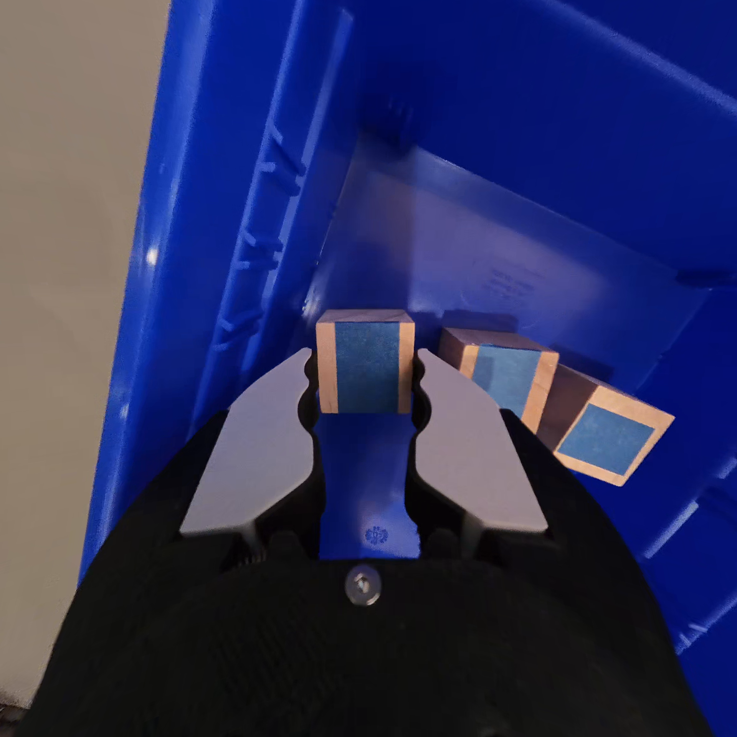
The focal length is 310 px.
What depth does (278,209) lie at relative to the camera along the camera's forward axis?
89 millimetres

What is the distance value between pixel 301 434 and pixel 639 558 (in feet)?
0.557

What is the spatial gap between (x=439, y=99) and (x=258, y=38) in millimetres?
68

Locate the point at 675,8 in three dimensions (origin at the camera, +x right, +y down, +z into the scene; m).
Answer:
(0.055, -0.064, 0.055)

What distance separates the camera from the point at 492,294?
0.154 m

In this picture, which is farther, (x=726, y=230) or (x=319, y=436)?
(x=319, y=436)

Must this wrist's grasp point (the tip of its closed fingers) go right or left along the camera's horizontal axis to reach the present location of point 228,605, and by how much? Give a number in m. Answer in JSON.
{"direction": "left", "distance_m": 0.020}

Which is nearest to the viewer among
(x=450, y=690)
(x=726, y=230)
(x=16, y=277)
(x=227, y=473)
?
(x=450, y=690)

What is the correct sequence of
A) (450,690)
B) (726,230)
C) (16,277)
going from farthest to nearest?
(16,277) > (726,230) > (450,690)

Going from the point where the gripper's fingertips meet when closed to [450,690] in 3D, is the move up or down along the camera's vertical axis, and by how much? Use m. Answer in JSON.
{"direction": "down", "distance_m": 0.048}

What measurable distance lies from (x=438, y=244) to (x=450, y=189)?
2.3cm

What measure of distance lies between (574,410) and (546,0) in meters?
0.128

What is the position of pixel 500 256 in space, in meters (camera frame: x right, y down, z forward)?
(0.063, -0.053, 0.148)

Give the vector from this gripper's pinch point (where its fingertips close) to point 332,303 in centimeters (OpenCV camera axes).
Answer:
(-1.7, -2.6, 0.9)

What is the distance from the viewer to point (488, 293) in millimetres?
153

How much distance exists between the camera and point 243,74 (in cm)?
5.5

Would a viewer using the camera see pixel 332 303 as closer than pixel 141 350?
No

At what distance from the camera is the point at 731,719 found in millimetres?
106

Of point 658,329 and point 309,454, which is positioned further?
point 658,329

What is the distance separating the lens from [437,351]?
0.163 metres

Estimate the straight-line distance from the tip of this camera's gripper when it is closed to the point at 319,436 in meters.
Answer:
0.063

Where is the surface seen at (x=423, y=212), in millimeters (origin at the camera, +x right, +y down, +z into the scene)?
(25, -72, 141)

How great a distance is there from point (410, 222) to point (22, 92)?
0.563 feet

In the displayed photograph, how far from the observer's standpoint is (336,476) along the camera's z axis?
0.619 ft

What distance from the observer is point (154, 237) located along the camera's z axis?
0.175 feet

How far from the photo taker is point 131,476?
7.3cm

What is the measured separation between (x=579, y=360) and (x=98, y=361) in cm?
25.8
